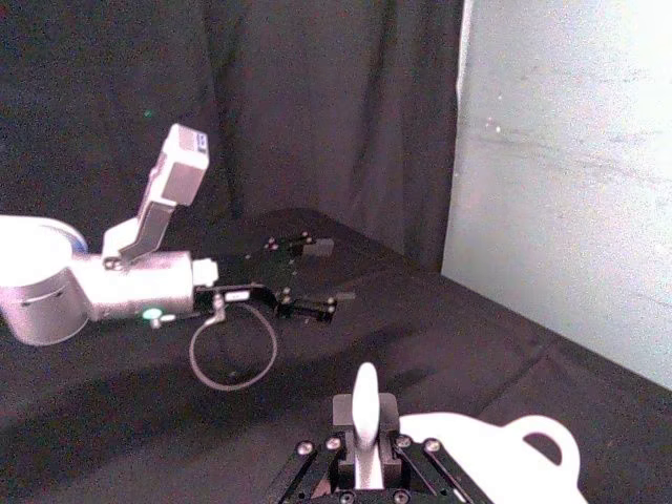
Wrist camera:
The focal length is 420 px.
| point (130, 231) observed depth | 328 mm |
| proximity winner point (647, 181) vs point (132, 448) | point (132, 448) |
| point (196, 326) observed depth | 529 mm |
